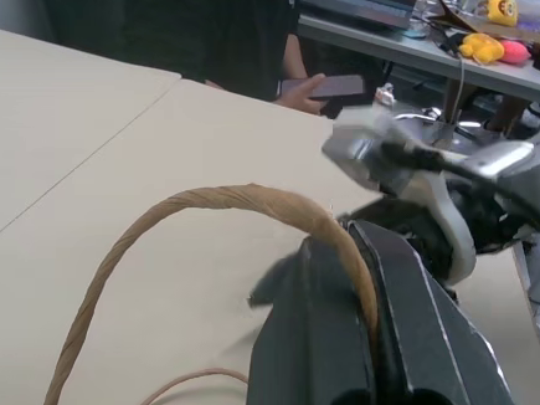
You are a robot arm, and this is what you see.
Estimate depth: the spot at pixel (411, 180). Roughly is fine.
I'd estimate 0.27 m.

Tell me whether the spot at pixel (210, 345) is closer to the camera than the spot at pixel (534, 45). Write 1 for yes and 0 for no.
1

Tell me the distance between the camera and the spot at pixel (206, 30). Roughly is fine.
Looks like 0.91 m.

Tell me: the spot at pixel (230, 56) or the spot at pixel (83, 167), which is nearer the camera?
The spot at pixel (83, 167), it seems.

